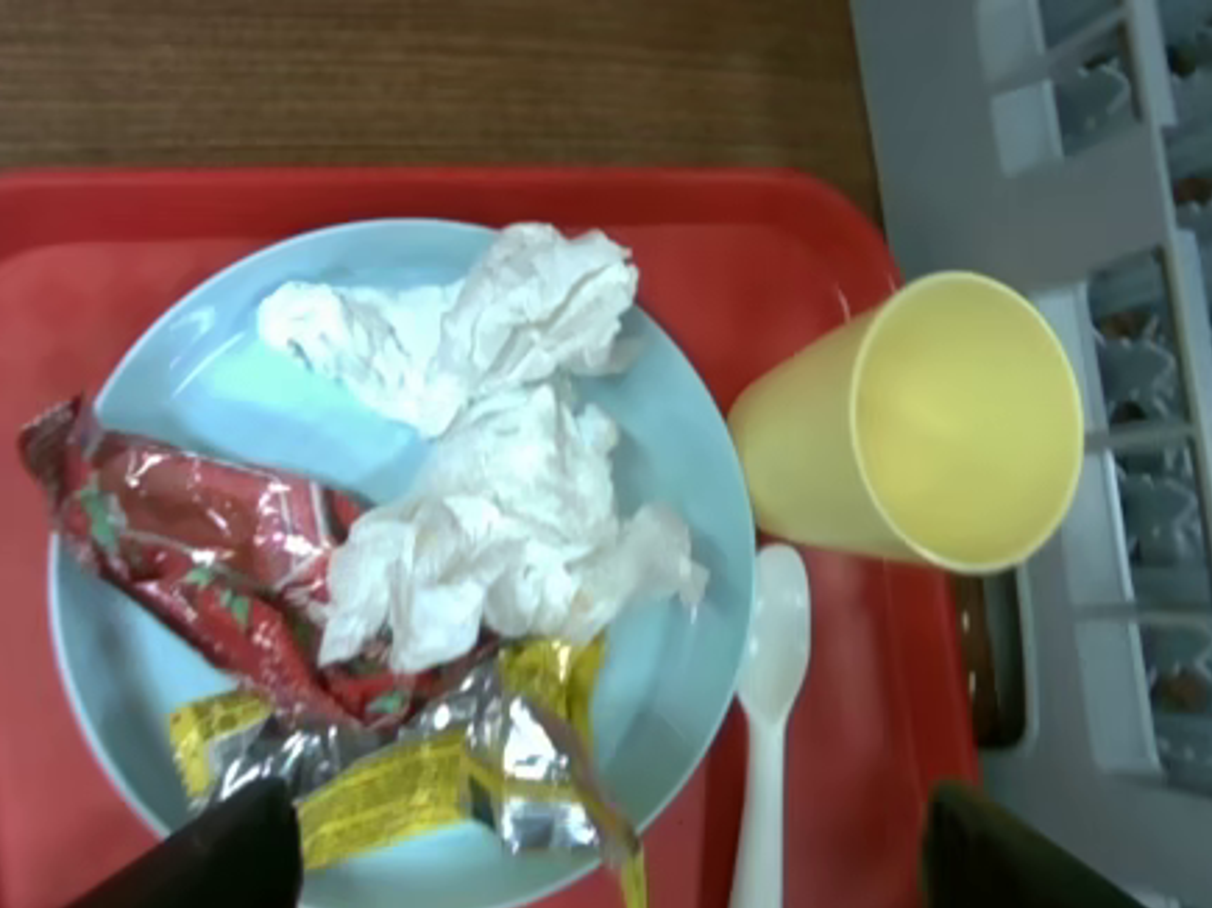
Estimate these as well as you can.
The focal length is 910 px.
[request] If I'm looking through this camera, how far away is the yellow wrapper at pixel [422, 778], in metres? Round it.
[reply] 0.23 m
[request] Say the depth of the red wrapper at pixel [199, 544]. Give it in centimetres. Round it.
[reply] 21 cm
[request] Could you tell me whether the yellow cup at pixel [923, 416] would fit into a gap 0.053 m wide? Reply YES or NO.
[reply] NO
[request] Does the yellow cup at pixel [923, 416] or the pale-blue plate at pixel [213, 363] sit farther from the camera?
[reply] The yellow cup
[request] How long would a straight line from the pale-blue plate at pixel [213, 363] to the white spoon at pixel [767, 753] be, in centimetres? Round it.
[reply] 19 cm
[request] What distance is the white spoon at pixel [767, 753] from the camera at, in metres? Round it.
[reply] 0.28 m
